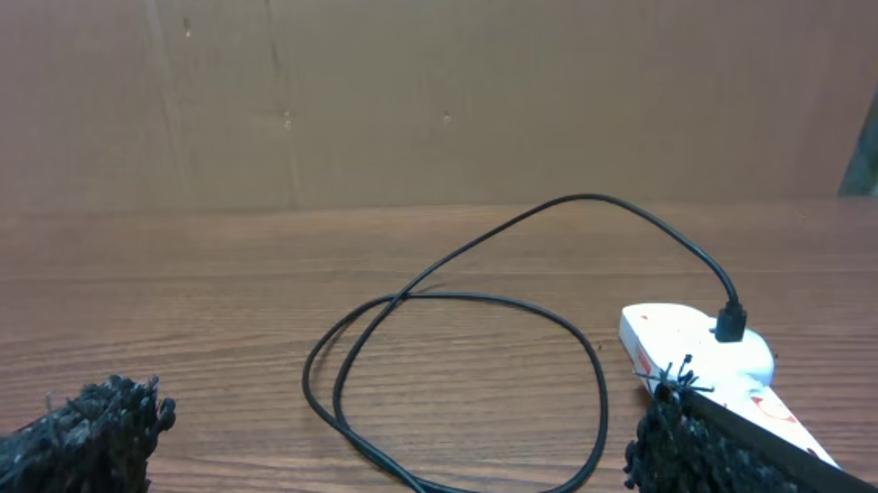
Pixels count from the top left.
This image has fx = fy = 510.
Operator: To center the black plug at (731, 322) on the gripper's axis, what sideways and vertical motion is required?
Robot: Right by 7.3 in and down by 4.0 in
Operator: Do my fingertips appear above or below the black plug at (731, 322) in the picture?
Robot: Below
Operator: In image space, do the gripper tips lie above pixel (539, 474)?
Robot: Yep
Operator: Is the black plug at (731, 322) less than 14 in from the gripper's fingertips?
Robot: Yep
